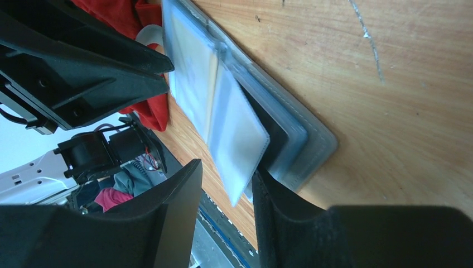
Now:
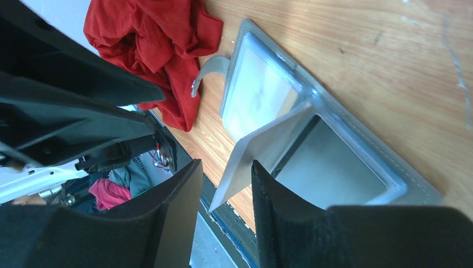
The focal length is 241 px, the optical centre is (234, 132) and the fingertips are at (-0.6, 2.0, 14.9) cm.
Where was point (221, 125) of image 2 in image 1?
[187, 120]
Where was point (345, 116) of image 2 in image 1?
[270, 86]
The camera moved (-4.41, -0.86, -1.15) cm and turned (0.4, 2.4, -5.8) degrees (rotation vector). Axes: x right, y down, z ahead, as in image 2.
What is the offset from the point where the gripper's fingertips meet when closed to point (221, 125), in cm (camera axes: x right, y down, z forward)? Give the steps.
Same point in image 1: (187, 120)
Lens distortion: small
Without the rotation = (187, 120) rotated by (-0.4, -2.4, 5.8) degrees = (178, 116)
Disparity in x = 178 − 221 = -43 px
Pixels from centre = 178 − 234 = -56 px
Depth = (focal length × move right − pixels from centre × move ahead) ÷ disparity = (241 × (-4.41) − (-56) × (-1.15)) ÷ (-43) = (-1062.81 − 64.4) ÷ (-43) = -1127.21 ÷ (-43) = 26.2 cm
Right of the camera = (x − centre x) × depth ÷ focal length = (221 − 234) × 26.2 ÷ 241 = -1.4 cm
Down from the camera = (y − centre y) × depth ÷ focal length = (125 − 132) × 26.2 ÷ 241 = -0.8 cm
From the fingertips = (right, down, depth) − fingertips = (-1.4, -0.8, 26.2) − (-0.6, 2.0, 14.9) = (-0.8, -2.8, 11.3) cm
If I closed now, would that point be between the fingertips? no
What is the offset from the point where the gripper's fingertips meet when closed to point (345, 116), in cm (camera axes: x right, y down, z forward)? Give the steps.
Same point in image 1: (270, 86)
Lens distortion: small
Without the rotation = (270, 86) rotated by (-0.4, -2.4, 5.8) degrees = (264, 91)
Disparity in x = 264 − 345 = -81 px
Pixels from centre = 264 − 234 = 30 px
Depth = (focal length × move right − pixels from centre × move ahead) ÷ disparity = (241 × (-4.41) − 30 × (-1.15)) ÷ (-81) = (-1062.81 − (-34.5)) ÷ (-81) = -1028.31 ÷ (-81) = 12.7 cm
Right of the camera = (x − centre x) × depth ÷ focal length = (345 − 234) × 12.7 ÷ 241 = 5.8 cm
Down from the camera = (y − centre y) × depth ÷ focal length = (116 − 132) × 12.7 ÷ 241 = -0.8 cm
From the fingertips = (right, down, depth) − fingertips = (5.8, -0.8, 12.7) − (-0.6, 2.0, 14.9) = (6.4, -2.8, -2.2) cm
If I closed now, would that point be between the fingertips? no
